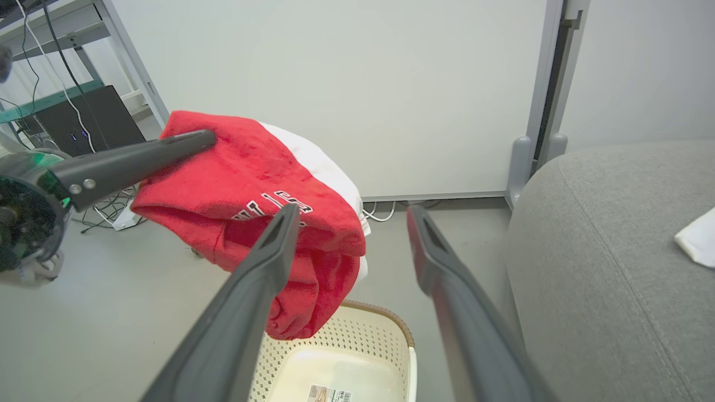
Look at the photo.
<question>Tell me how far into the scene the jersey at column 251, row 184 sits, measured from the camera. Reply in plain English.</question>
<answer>152 millimeters from the camera.</answer>
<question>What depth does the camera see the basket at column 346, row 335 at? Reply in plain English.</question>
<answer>The basket at column 346, row 335 sits about 519 millimeters away.</answer>
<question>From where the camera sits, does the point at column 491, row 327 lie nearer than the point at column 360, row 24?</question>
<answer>Yes.</answer>
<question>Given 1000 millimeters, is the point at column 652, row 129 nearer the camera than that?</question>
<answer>Yes.</answer>
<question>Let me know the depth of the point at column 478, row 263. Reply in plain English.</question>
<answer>681 millimeters from the camera.</answer>
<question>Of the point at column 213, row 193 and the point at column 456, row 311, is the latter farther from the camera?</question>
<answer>No.</answer>
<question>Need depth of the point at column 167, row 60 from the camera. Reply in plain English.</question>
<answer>The camera is 685 millimeters from the point at column 167, row 60.</answer>
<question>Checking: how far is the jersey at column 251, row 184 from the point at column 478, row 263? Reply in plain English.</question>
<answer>That's roughly 666 millimeters.</answer>
